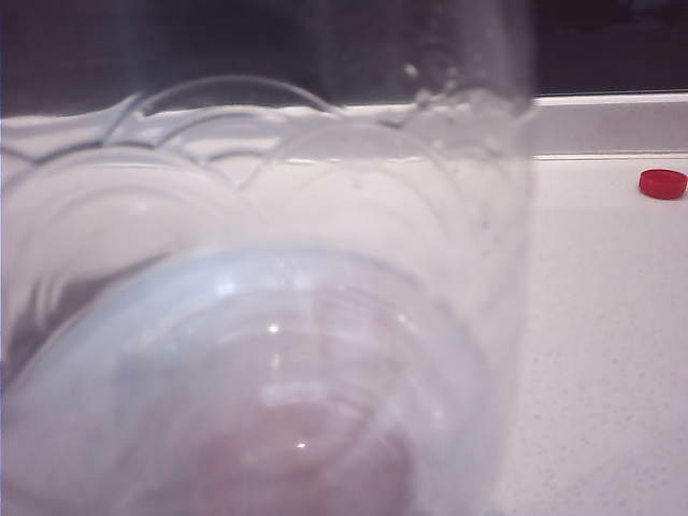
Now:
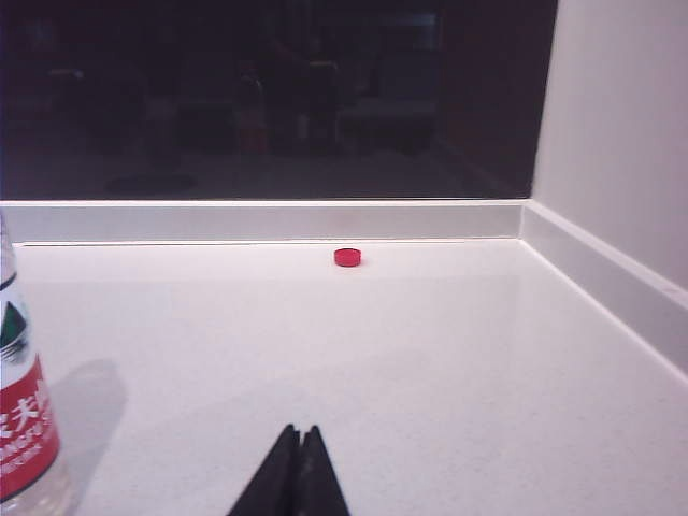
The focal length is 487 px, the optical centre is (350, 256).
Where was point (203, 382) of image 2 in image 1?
[555, 417]
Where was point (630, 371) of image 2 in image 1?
out of view
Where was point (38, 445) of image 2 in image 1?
out of view
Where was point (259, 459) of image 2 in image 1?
out of view
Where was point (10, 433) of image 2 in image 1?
out of view
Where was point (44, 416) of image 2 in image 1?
out of view
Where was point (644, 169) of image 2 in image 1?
out of view
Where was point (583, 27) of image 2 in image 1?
out of view
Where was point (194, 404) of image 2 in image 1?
[564, 468]
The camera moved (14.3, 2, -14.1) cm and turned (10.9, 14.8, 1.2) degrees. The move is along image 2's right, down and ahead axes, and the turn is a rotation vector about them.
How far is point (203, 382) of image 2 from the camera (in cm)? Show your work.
Match in image 1: (555, 417)
Lens distortion: small
With the camera's turn undone = (555, 417) rotated by (-10.9, -14.8, -1.2) degrees = (433, 508)
Shift in x = 433 − 203 = 230 px
Pixels from centre = 433 − 350 = 83 px
Depth = (focal length × move right − pixels from centre × move ahead) ÷ shift = (487 × 14.3 − 83 × (-14.1)) ÷ 230 = (6964.1 − (-1170.3)) ÷ 230 = 8134.4 ÷ 230 = 35.4 cm
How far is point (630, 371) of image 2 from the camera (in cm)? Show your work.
Match in image 1: out of view, so can't triangulate
Depth by eye ≈ 37.8 cm
